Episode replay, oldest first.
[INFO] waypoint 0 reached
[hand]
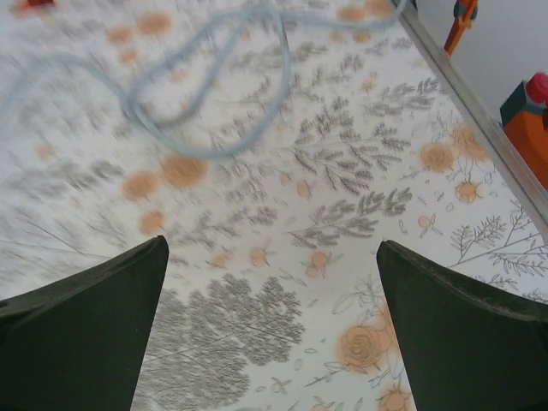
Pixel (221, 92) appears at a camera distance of 13.2 in.
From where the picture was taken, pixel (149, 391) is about 8.8 in away.
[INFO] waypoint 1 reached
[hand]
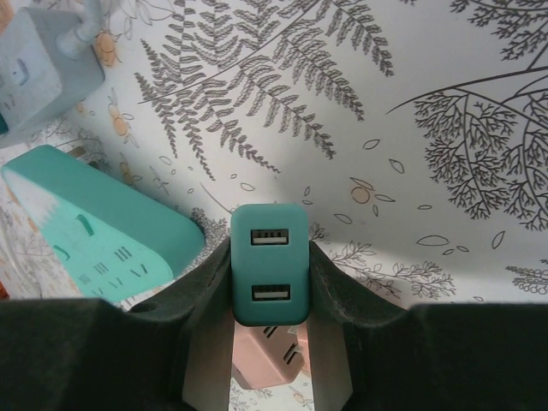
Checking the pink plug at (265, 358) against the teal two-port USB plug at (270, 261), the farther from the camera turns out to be the pink plug.
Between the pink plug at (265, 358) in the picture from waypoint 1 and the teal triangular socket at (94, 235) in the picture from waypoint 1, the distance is 4.9 in.
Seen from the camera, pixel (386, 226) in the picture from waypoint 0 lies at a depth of 10.5 in.
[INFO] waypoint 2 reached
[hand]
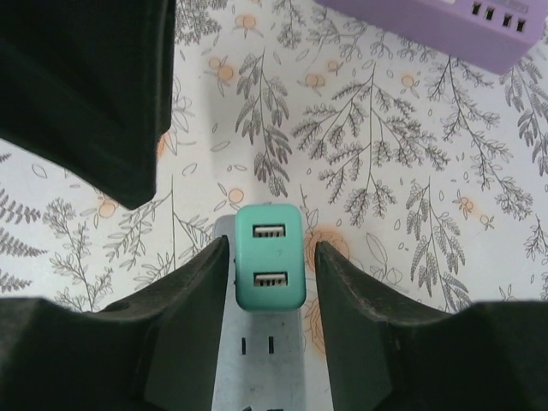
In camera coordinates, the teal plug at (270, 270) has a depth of 5.0 in.
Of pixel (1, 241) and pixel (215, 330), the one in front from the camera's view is pixel (215, 330).
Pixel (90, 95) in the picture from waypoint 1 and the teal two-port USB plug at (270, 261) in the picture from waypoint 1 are 6.9 in apart.
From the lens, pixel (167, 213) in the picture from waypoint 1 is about 7.8 in away.
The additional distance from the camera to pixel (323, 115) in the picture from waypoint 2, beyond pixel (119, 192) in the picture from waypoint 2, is 4.2 in.
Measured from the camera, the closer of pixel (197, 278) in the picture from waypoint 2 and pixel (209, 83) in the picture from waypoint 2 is pixel (197, 278) in the picture from waypoint 2.
